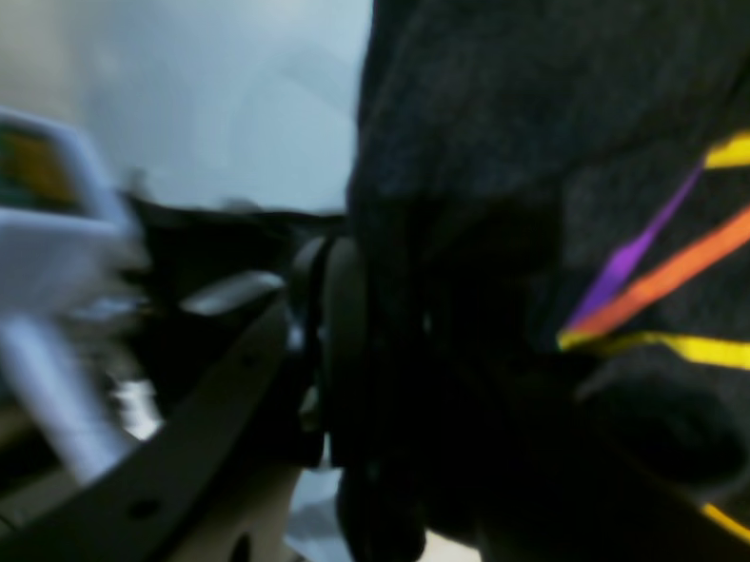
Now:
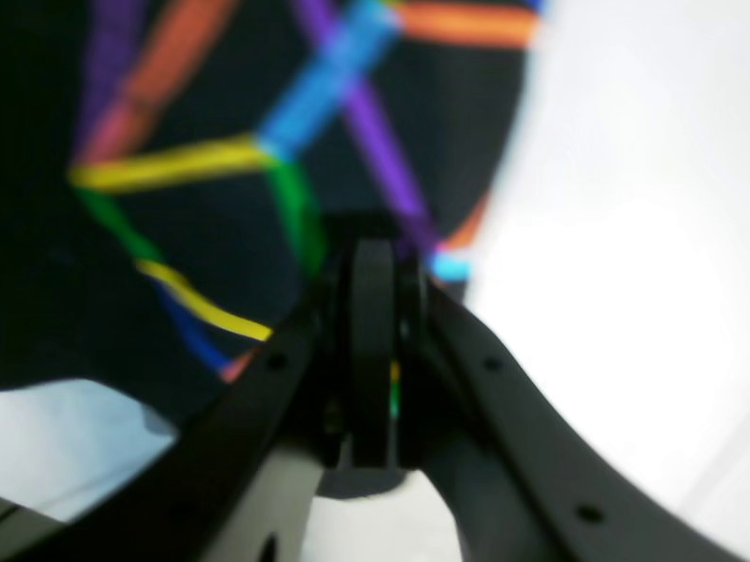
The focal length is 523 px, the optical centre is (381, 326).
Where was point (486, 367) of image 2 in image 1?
on the gripper
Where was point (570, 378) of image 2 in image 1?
out of view
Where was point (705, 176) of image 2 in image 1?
out of view
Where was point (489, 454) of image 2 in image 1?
on the gripper
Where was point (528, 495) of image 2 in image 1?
on the gripper
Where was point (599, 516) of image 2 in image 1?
on the gripper
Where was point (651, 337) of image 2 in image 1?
out of view
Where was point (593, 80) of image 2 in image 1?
out of view
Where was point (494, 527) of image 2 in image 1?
on the gripper
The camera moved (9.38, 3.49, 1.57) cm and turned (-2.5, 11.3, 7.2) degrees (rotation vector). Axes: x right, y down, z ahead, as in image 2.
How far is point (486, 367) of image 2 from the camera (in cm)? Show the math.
Match in image 1: it moves with the camera, so can't triangulate
Depth ≈ 8.4 cm
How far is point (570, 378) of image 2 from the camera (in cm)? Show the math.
Match in image 1: out of view, so can't triangulate
Depth ≈ 17.9 cm
